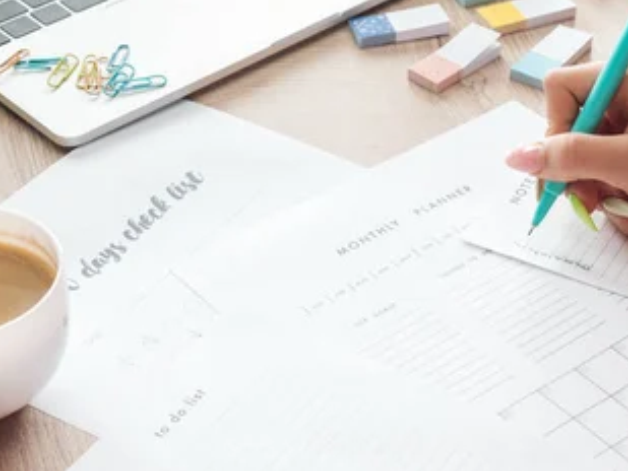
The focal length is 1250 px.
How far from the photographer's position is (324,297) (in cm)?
76

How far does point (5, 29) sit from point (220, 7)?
0.17m

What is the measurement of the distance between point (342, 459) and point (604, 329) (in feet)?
0.60

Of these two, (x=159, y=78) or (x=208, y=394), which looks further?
(x=159, y=78)

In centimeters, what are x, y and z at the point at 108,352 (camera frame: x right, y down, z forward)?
(-12, 7, 74)

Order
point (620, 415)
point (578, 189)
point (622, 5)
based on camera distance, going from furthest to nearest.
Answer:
point (622, 5) > point (578, 189) > point (620, 415)

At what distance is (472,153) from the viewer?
87 cm

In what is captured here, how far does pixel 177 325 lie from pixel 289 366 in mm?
78

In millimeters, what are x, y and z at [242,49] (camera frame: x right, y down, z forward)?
(-55, -144, 968)

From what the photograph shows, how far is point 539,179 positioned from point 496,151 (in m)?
0.06

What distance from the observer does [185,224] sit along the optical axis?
2.72 ft

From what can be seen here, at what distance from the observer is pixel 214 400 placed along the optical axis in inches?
27.5

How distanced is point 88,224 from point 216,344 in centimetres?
16

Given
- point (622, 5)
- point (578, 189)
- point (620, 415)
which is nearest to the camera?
point (620, 415)

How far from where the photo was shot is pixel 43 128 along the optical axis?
906 millimetres

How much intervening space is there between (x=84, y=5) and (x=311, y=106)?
0.23m

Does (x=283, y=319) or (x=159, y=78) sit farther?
(x=159, y=78)

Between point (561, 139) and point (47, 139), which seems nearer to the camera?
point (561, 139)

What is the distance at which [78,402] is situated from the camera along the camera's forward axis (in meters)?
0.71

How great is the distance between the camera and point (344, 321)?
2.43 ft

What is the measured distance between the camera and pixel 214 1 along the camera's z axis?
1.02 metres

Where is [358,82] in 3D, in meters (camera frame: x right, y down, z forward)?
(0.03, -0.12, 0.95)

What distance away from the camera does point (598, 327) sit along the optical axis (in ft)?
2.41
